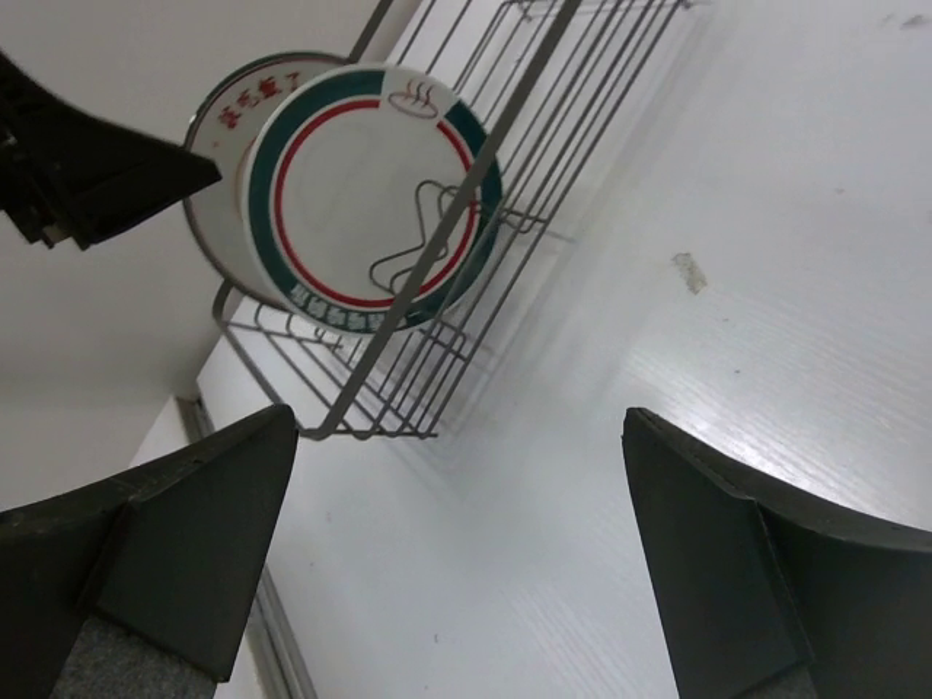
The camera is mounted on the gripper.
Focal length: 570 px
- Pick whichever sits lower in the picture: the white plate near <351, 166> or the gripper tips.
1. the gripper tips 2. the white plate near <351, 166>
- 1.
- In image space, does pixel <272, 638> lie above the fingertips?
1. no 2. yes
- 1.
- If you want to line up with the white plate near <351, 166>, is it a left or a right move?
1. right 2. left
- 2.
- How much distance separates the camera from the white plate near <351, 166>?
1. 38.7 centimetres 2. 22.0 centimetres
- 1.
